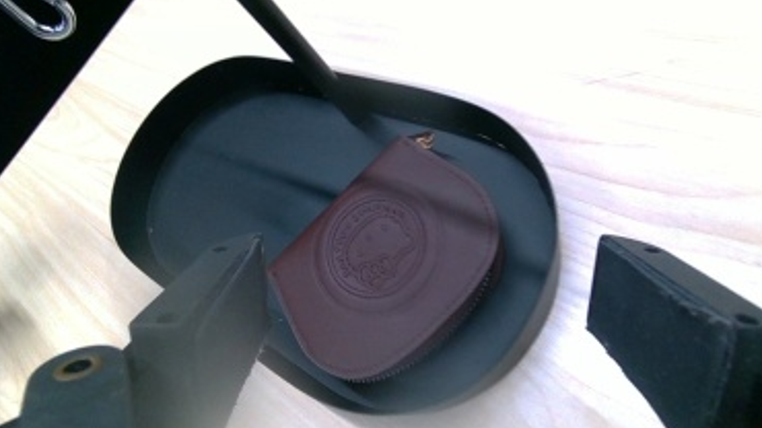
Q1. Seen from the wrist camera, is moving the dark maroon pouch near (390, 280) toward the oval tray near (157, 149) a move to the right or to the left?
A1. left

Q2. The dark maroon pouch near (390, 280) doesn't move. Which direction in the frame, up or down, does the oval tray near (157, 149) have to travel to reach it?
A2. down

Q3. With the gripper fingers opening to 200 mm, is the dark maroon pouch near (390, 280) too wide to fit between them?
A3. No

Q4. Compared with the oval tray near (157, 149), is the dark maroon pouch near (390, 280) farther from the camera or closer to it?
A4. closer

